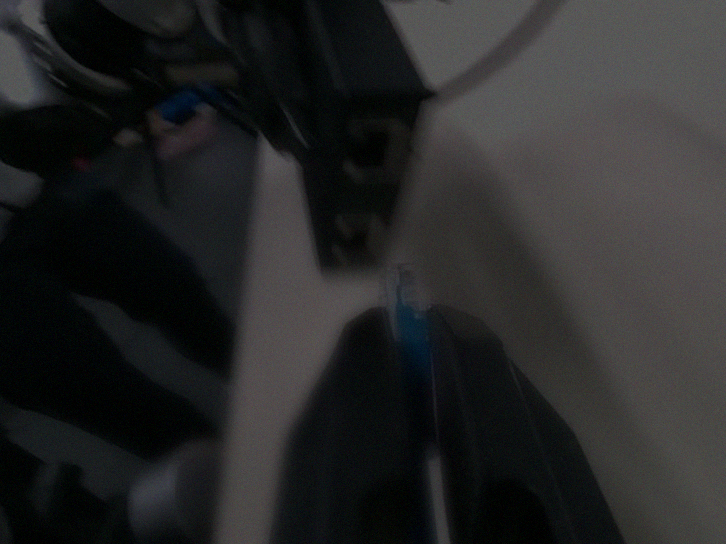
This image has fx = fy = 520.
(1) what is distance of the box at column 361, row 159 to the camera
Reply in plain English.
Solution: Estimated at 4.6 inches.
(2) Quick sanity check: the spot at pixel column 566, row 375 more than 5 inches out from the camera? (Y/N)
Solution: Y
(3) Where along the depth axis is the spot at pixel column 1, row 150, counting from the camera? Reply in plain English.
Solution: Depth: 10.5 inches.
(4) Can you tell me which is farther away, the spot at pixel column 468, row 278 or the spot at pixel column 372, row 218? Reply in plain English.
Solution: The more distant is the spot at pixel column 468, row 278.
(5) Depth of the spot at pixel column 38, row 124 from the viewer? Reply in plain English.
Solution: 10.2 inches from the camera.
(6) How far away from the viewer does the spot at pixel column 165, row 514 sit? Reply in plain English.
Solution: The depth is 14.4 inches.
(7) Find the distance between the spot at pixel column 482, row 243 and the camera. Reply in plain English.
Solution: Roughly 9.6 inches.
